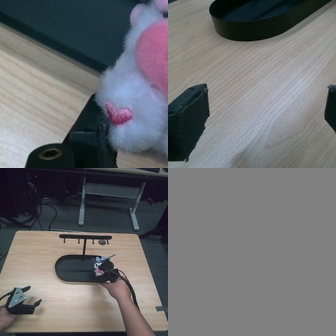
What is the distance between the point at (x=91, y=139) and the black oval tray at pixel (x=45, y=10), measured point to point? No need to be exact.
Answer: About 0.15 m.
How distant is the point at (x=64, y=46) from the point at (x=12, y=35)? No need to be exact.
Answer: About 0.04 m.
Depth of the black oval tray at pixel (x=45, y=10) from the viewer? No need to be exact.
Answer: About 0.20 m.
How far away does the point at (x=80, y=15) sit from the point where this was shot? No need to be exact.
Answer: About 0.19 m.
